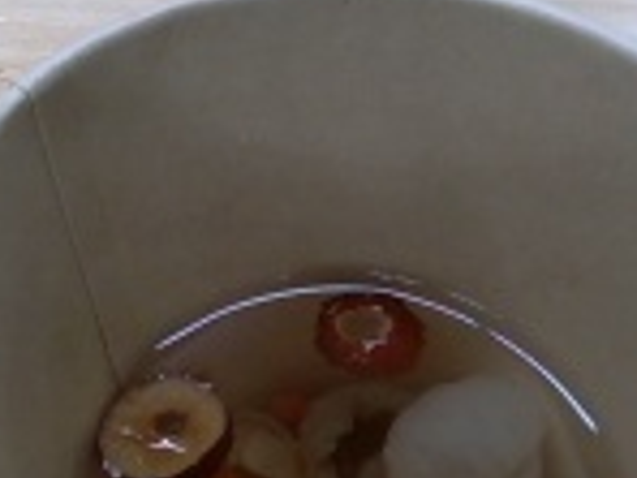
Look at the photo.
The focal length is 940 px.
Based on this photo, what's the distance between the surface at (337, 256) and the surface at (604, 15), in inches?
6.1 inches.
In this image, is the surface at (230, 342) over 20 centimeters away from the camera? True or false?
False.
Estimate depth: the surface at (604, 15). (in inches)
9.4 inches.
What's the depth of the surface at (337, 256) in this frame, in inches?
4.5 inches.
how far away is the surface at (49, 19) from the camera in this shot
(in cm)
24.0 centimeters.
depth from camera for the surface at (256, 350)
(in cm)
11.3 centimeters.
